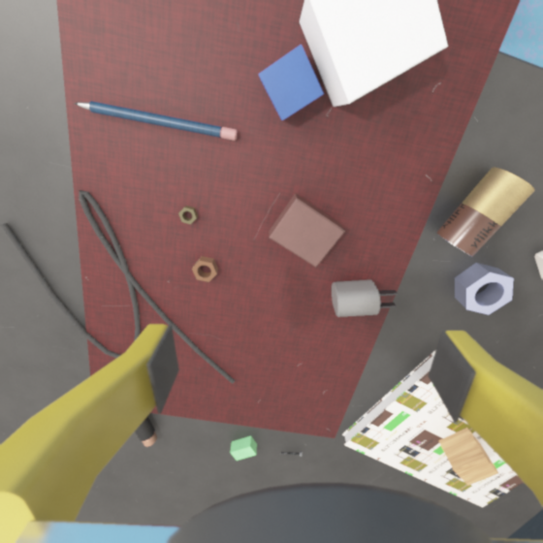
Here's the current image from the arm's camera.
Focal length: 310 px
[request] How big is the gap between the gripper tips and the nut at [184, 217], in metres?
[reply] 0.178 m
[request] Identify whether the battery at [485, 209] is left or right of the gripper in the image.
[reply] right
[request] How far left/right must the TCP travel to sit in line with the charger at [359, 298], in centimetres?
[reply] right by 5.7 cm
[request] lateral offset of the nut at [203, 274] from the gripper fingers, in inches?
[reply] left by 3.2 in
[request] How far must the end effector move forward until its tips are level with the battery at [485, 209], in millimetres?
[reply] 131 mm
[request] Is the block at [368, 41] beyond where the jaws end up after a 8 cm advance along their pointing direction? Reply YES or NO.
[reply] YES
